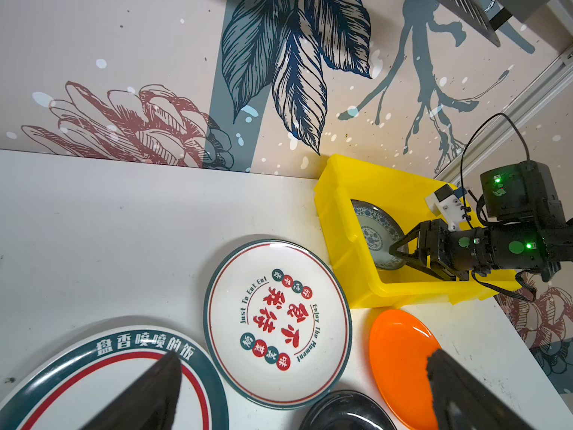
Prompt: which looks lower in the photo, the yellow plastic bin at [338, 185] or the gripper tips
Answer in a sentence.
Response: In the photo, the gripper tips appear lower than the yellow plastic bin at [338, 185].

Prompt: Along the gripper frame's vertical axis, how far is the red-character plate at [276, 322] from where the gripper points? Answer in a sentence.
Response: The up/down offset of the red-character plate at [276, 322] from the tool axis, in the gripper frame, is 17.5 centimetres down.

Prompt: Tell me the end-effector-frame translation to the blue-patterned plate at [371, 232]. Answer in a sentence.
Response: The hand-frame displacement from the fingertips to the blue-patterned plate at [371, 232] is 14.0 centimetres right, 16.0 centimetres down and 37.3 centimetres forward.

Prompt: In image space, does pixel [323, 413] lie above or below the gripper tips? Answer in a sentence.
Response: Pixel [323, 413] appears below the gripper tips in the image.

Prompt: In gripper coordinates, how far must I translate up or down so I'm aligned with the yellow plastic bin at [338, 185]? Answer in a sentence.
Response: For the arm to point straight at the yellow plastic bin at [338, 185], its up/down shift in the end effector's frame is 5.1 centimetres down.

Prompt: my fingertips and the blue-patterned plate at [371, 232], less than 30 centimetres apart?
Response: Nope.

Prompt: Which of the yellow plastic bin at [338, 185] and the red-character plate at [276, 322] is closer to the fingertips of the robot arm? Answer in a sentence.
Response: For the yellow plastic bin at [338, 185] versus the red-character plate at [276, 322], the item nearer the tool tip is the red-character plate.

